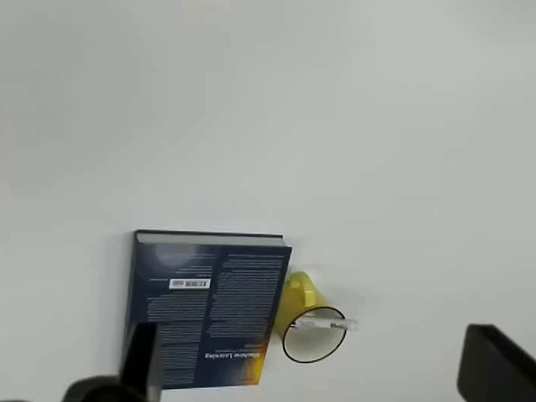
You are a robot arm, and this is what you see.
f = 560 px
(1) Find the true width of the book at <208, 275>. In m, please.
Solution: roughly 0.210 m
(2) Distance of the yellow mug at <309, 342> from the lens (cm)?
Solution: roughly 83.3 cm
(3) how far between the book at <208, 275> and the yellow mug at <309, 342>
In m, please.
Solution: roughly 0.203 m
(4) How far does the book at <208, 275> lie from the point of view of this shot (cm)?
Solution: roughly 73.9 cm
